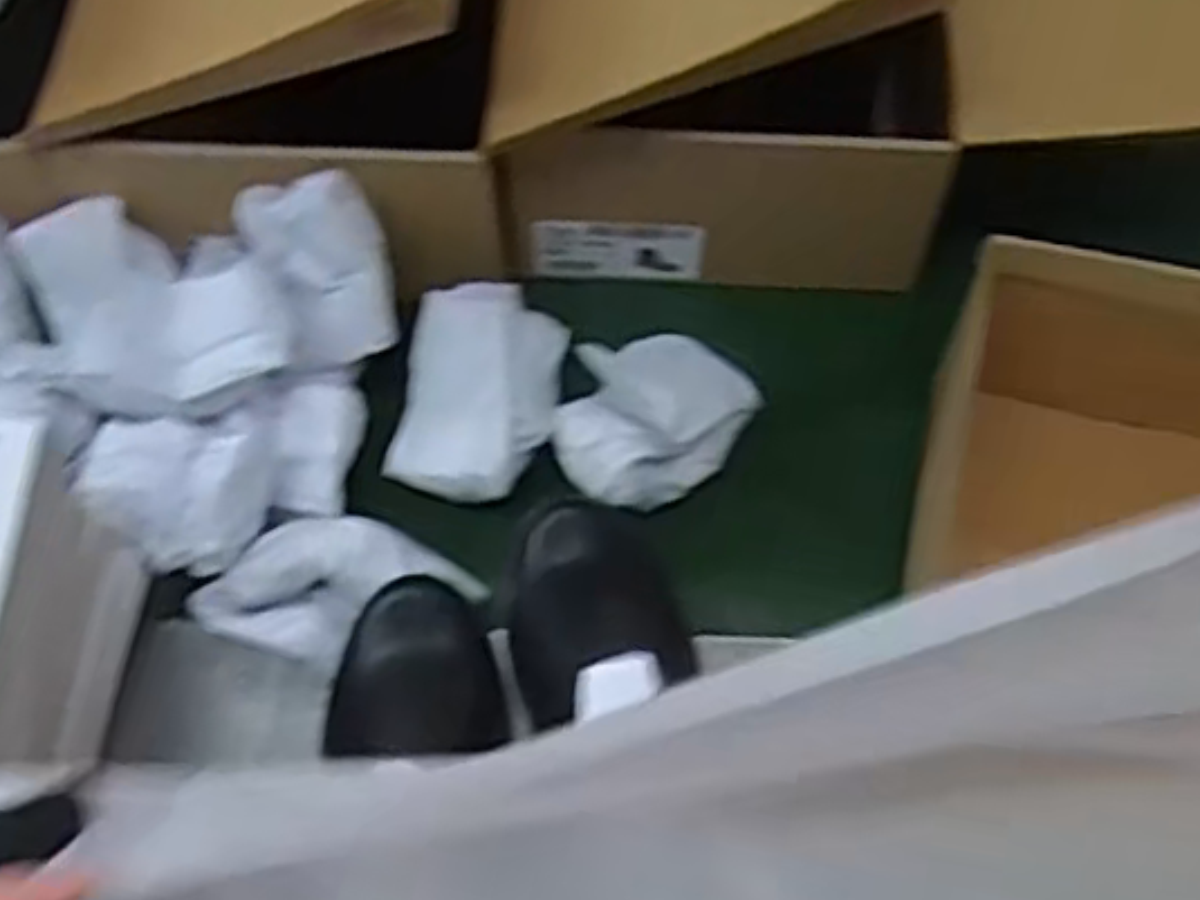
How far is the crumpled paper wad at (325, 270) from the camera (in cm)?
72.3
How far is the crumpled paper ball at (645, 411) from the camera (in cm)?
73.6
